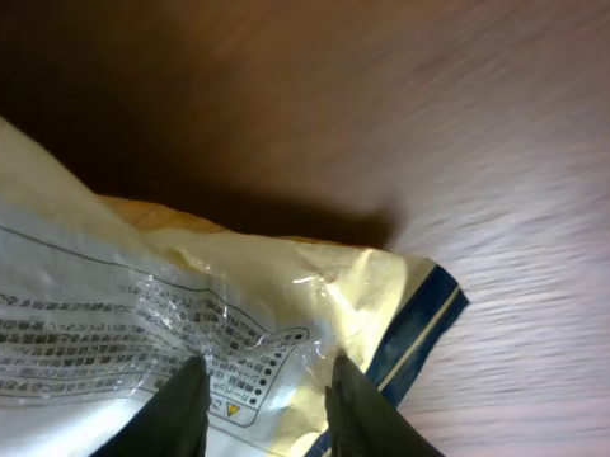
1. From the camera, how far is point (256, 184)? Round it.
The camera sees point (256, 184) at a depth of 9 cm.
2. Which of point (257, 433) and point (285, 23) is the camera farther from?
Between point (257, 433) and point (285, 23), the greater distance from the camera belongs to point (257, 433).
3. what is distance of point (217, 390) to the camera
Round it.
Seen from the camera, point (217, 390) lies at a depth of 10 cm.
